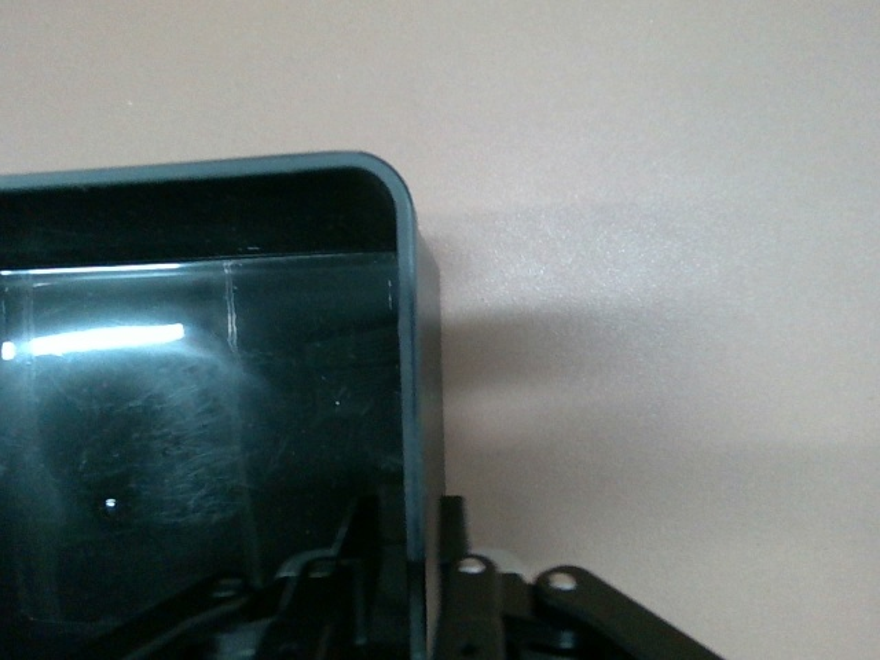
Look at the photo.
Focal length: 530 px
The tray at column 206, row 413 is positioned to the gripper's left.
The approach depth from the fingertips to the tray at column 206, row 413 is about 5cm.
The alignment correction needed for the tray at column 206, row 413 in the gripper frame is 8cm left and 2cm up.
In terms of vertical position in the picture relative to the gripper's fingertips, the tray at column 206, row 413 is further up.
